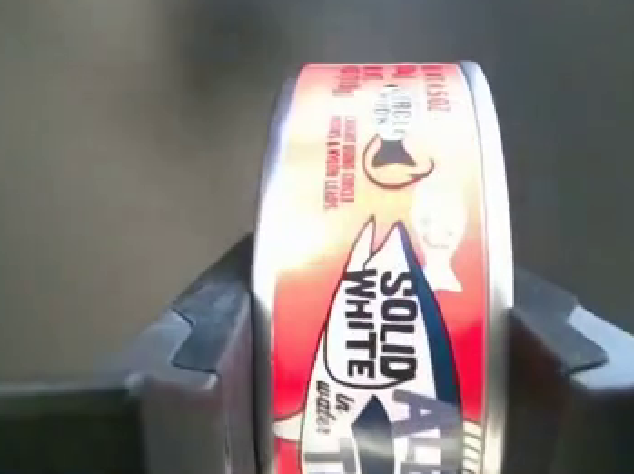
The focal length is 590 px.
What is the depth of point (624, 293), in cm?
19.0
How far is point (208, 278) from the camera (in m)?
0.084
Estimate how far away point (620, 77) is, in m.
0.205
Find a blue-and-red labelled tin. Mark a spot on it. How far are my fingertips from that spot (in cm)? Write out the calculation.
Where the fingertips would meet: at (361, 257), depth ~ 10.9 cm
Blue-and-red labelled tin: at (382, 271), depth ~ 7.9 cm
Ahead = object depth - fingertip depth = 7.9 - 10.9 = -3.0 cm
Right of the fingertips ~ 0.0 cm
Down from the fingertips ~ -0.3 cm
Distance = sqrt(ahead**2 + right**2 + down**2) = sqrt((-3.0)**2 + 0.0**2 + (-0.3)**2) = 3.0 cm
